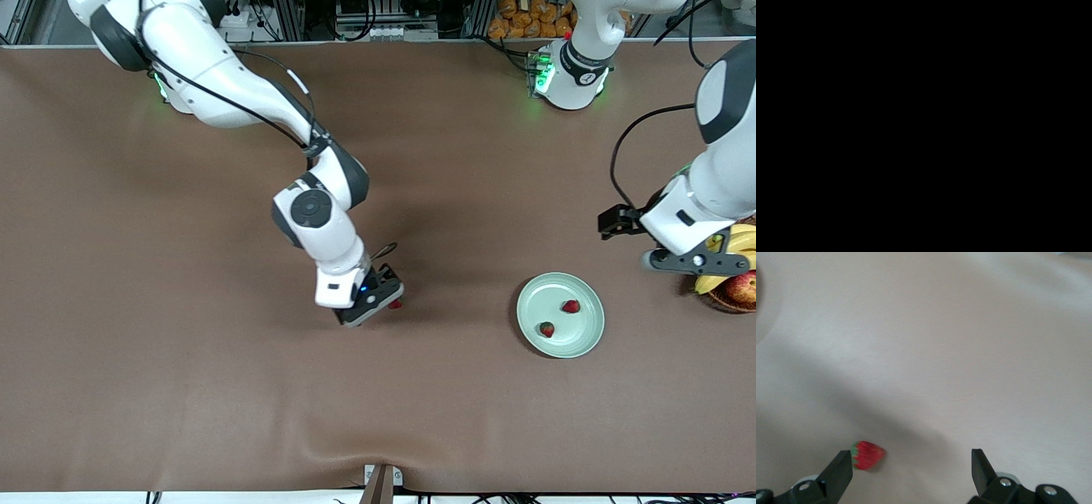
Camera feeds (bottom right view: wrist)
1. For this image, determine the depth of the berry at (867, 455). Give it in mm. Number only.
234
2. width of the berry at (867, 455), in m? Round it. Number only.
0.04
